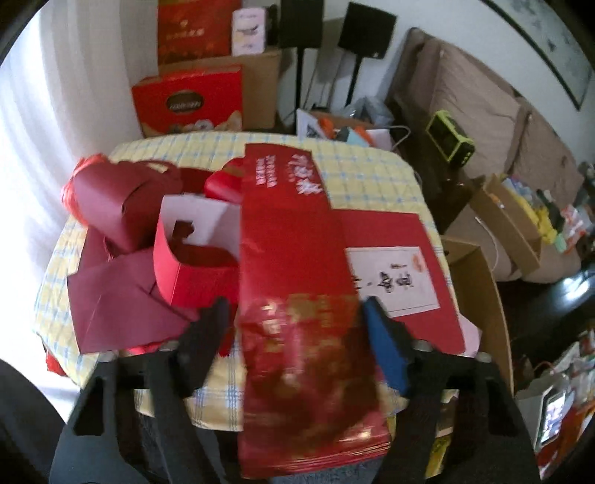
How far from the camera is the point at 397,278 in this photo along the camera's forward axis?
0.139 m

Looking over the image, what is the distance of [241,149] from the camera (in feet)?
1.173

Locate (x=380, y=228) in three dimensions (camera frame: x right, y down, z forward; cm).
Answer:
(6.3, -0.9, 16.2)

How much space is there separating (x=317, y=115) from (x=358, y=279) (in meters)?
0.735

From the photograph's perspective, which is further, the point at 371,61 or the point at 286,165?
the point at 371,61

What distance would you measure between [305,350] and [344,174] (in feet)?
1.007

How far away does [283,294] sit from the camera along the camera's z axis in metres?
0.107

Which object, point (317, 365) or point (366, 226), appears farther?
point (366, 226)

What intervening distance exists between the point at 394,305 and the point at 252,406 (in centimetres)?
9.9

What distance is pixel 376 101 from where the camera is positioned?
2.847 ft

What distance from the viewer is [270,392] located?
0.271 feet

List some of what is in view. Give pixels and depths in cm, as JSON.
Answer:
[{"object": "table", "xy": [368, 175], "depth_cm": 35.6}, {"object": "white label", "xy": [394, 279], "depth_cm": 13.9}, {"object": "open red box", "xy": [197, 257], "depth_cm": 18.8}, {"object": "long flat red packet", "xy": [298, 261], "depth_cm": 12.0}]

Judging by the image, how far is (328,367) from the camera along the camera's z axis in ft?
0.288

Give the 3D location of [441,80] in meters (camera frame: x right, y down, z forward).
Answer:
(0.561, -0.610, 0.590)

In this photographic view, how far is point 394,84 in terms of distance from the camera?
2.691 feet

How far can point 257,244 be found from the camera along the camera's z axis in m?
0.124

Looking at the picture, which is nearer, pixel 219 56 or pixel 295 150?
pixel 295 150

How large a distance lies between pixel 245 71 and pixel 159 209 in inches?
22.77
